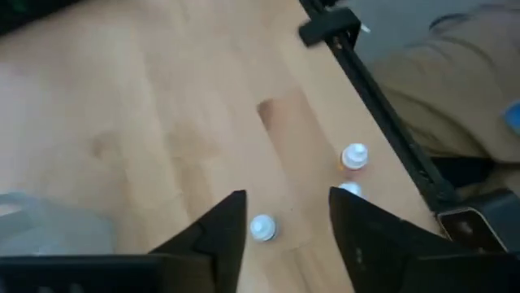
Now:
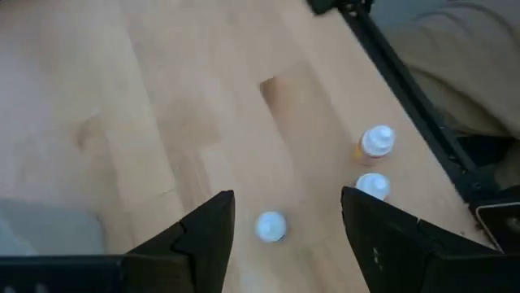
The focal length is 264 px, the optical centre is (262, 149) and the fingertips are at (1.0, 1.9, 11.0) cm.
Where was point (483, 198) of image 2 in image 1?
[444, 206]
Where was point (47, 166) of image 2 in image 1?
[66, 173]
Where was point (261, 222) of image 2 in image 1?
[253, 223]
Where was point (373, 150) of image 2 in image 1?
[351, 163]
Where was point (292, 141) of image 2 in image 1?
[284, 154]
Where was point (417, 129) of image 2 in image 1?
[390, 145]
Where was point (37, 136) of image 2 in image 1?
[58, 146]
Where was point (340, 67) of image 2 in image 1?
[327, 92]
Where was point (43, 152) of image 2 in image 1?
[63, 161]
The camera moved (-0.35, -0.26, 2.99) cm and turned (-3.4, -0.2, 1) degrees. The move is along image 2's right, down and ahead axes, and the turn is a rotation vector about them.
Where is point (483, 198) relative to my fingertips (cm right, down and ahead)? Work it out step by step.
In image 1: (444, 206)
Lens distortion: small
With the camera's turn undone = (444, 206) rotated by (3.4, 0.2, -1) degrees = (444, 187)
Parallax in x = 444 − 483 = -39 px
Pixels from centre = 444 − 262 = 182 px
Depth = (focal length × move right − pixels from centre × move ahead) ÷ parallax = (264 × (-0.35) − 182 × 2.99) ÷ (-39) = (-92.4 − 544.18) ÷ (-39) = -636.58 ÷ (-39) = 16.3 cm
Right of the camera ≈ 13.8 cm
Down from the camera ≈ 3.0 cm
Offset = (right, down, depth) − fingertips = (13.8, 3.0, 16.3) − (1.0, 1.9, 11.0) = (12.8, 1.1, 5.3) cm
Would the fingertips close on that exact spot? no
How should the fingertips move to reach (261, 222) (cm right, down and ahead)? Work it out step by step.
In image 1: (253, 223)
Lens distortion: small
With the camera's turn undone = (253, 223) rotated by (3.4, 0.2, -1) degrees = (255, 206)
Parallax in y = 206 − 222 = -16 px
Pixels from centre = 206 − 149 = 57 px
Depth = (focal length × move down − pixels from centre × move ahead) ÷ parallax = (264 × (-0.26) − 57 × 2.99) ÷ (-16) = (-68.64 − 170.43) ÷ (-16) = -239.07 ÷ (-16) = 14.9 cm
Right of the camera = (x − centre x) × depth ÷ focal length = (261 − 262) × 14.9 ÷ 264 = -0.1 cm
Down from the camera = (y − centre y) × depth ÷ focal length = (222 − 149) × 14.9 ÷ 264 = 4.1 cm
Offset = (right, down, depth) − fingertips = (-0.1, 4.1, 14.9) − (1.0, 1.9, 11.0) = (-1.1, 2.2, 3.9) cm
Would the fingertips close on that exact spot? no
